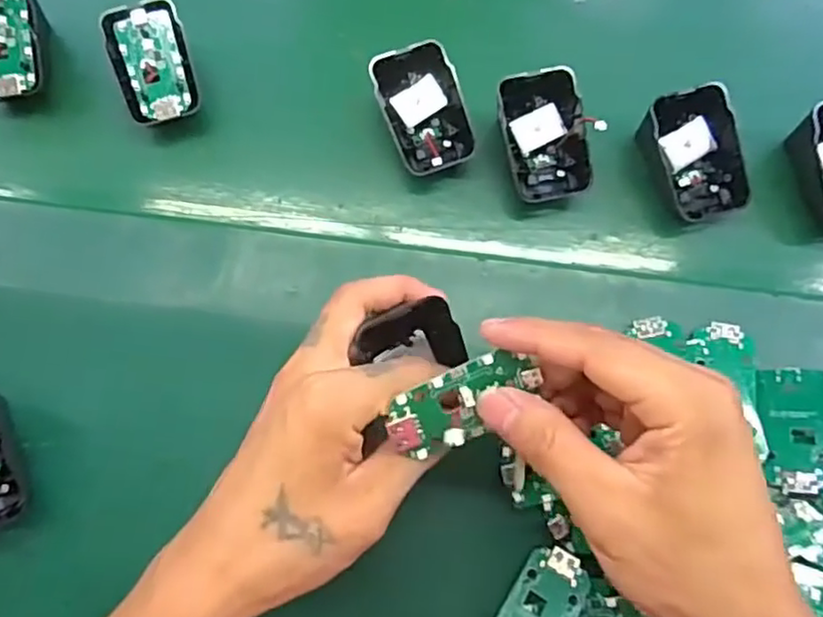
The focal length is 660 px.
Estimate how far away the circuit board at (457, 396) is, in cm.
26.2
